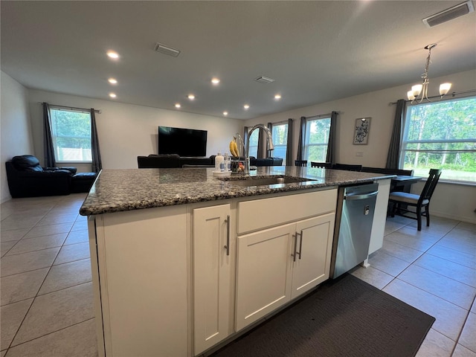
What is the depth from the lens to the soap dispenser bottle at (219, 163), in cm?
153.8
